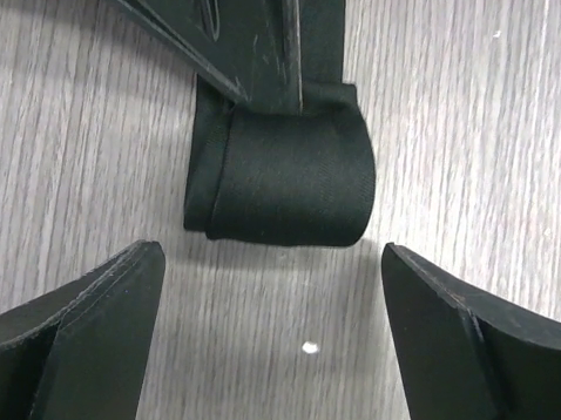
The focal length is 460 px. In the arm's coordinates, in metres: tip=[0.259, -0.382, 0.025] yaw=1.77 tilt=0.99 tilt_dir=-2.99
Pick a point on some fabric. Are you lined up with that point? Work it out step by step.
Fabric: at (285, 178)
Going straight down, the gripper lands at: (270, 254)
Gap right in the picture ~ 0.002 m
Gap up in the picture ~ 0.022 m
Picture right, in the arm's axes = (cos(yaw), sin(yaw)) = (cos(1.77), sin(1.77)) = (-0.198, 0.980)
Picture up, in the arm's axes = (-sin(yaw), cos(yaw)) = (-0.980, -0.198)
Move = gap right * picture right + gap up * picture up = 0.002 * (-0.198, 0.980) + 0.022 * (-0.980, -0.198) = (-0.022, -0.002) m
New position = tip + move = (0.259, -0.382) + (-0.022, -0.002) = (0.237, -0.384) m
Distance to move = sqrt((-0.022)**2 + (-0.002)**2) = 0.022 m
Lined up (within 0.02 m)? 0.022 >= 0.02, so no
